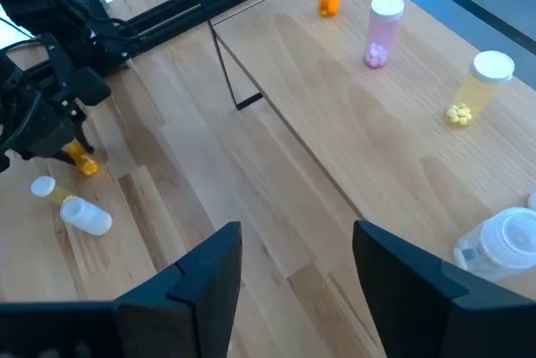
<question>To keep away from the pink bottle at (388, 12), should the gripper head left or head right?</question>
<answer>left</answer>
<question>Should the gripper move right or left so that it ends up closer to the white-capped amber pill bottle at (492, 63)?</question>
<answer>right</answer>
